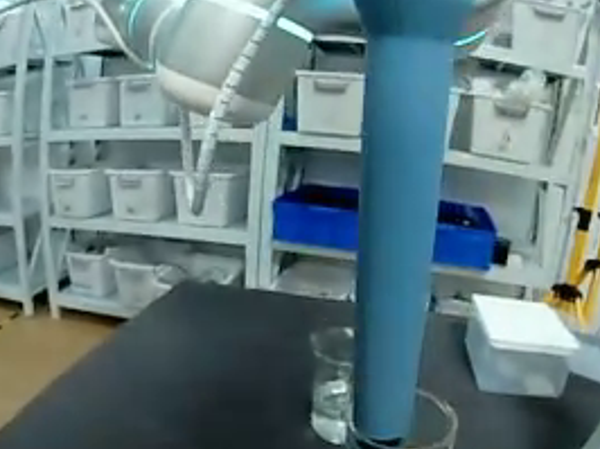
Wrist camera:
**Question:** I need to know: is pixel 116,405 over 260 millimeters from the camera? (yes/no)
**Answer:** yes

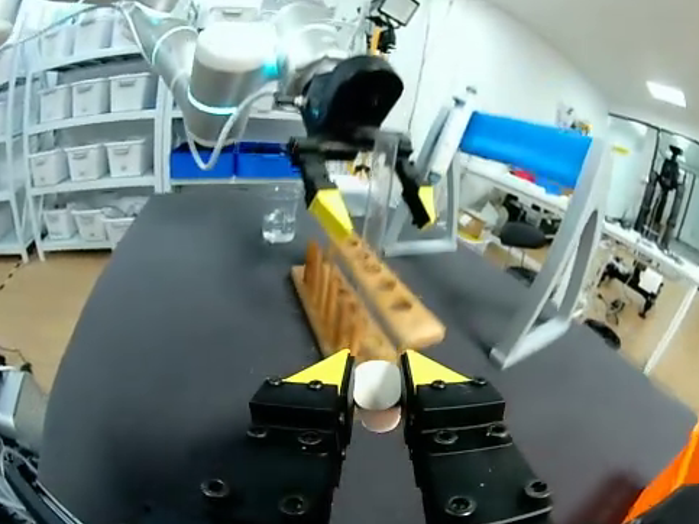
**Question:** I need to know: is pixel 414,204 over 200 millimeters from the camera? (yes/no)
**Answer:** yes

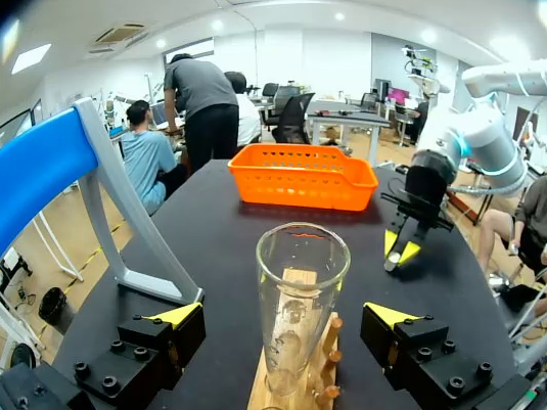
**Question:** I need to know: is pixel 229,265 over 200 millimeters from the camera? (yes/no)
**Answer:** yes

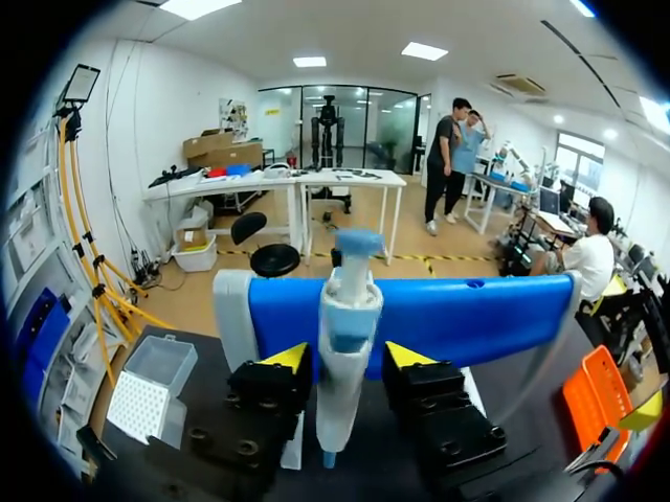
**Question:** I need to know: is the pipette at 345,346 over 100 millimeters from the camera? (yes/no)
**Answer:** no

